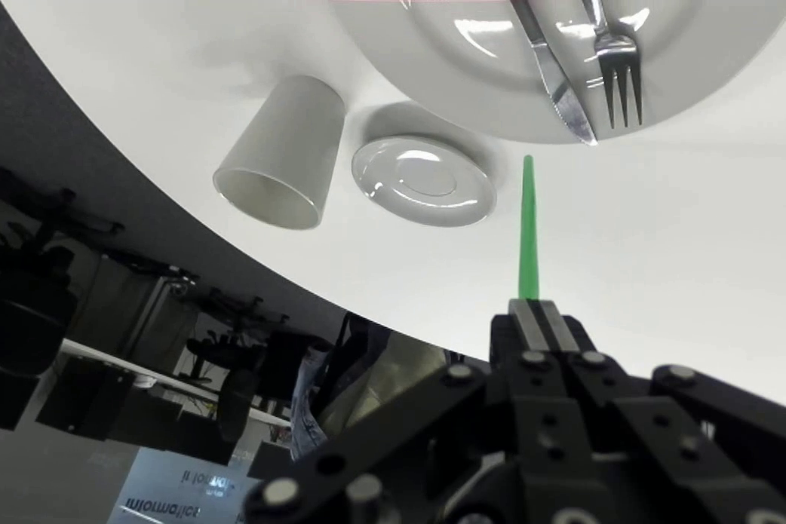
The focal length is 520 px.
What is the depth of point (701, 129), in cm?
37.2
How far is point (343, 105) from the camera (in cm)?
44.7
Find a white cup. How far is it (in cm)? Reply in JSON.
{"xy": [273, 176], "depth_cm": 37.6}
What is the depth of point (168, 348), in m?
4.117
